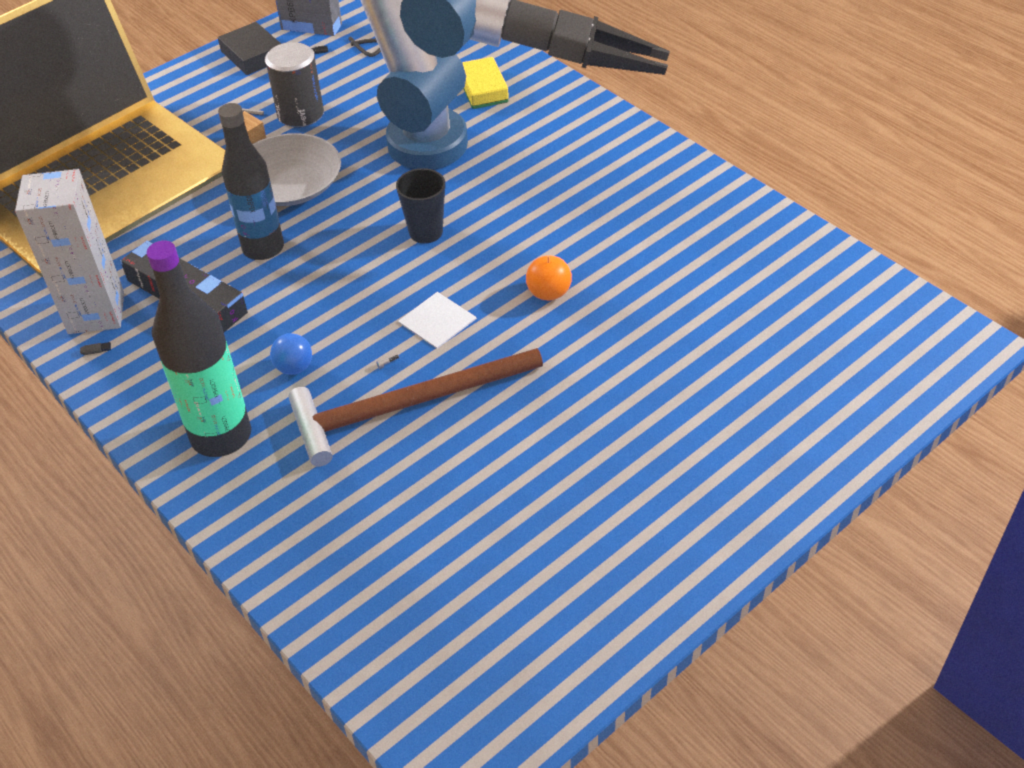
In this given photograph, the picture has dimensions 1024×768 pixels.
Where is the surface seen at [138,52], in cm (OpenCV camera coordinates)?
(-100.6, -89.3, 334.2)

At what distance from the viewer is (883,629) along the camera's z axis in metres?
2.10

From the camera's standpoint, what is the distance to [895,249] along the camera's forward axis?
2.73m

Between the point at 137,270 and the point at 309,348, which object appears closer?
the point at 309,348

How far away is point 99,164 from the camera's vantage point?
6.136 feet

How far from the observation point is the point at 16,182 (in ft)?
6.06

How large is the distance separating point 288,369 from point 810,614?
105.8 cm

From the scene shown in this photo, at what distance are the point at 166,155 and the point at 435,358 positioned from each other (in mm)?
599

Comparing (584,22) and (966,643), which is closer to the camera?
(584,22)

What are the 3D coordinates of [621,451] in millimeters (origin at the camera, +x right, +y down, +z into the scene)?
(131, 81, 1485)

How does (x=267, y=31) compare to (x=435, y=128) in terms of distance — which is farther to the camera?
(x=267, y=31)

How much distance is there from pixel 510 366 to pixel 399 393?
14.3 cm

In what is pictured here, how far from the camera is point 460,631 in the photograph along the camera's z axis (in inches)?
52.30

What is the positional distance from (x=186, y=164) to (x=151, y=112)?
15.5 cm

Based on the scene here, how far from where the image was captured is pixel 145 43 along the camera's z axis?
3371 millimetres

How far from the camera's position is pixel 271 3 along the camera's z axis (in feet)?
11.44

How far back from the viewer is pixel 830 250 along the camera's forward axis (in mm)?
1709

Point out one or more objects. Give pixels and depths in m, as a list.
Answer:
- box [70,250]: 1.544 m
- bottle [249,189]: 1.641 m
